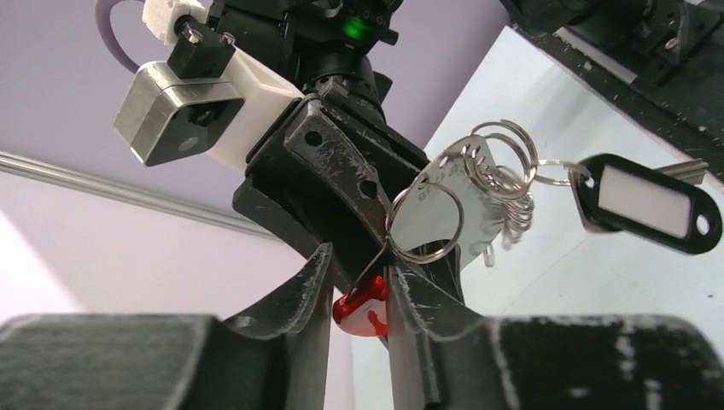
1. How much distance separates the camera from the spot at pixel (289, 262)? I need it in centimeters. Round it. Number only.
97
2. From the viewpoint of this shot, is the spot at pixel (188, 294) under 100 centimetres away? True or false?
true
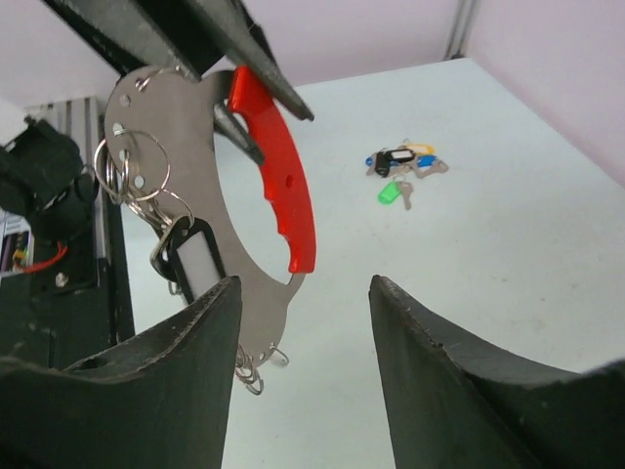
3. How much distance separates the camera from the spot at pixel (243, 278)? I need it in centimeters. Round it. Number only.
19
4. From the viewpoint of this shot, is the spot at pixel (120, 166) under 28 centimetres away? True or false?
true
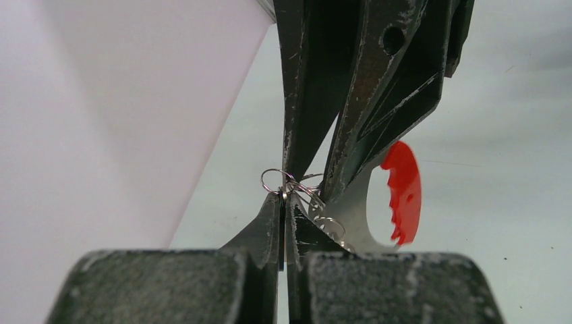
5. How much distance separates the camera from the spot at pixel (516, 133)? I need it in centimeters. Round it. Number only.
35
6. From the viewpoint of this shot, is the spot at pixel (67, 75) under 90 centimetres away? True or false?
true
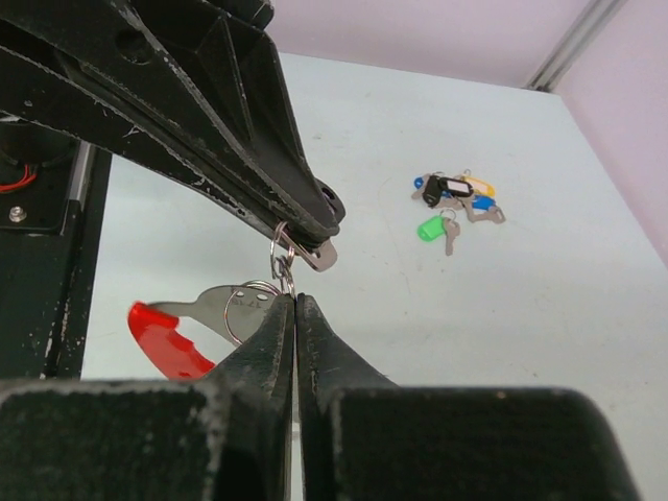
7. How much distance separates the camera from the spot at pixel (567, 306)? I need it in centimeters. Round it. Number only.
54
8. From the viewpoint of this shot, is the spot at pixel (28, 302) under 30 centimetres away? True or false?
false
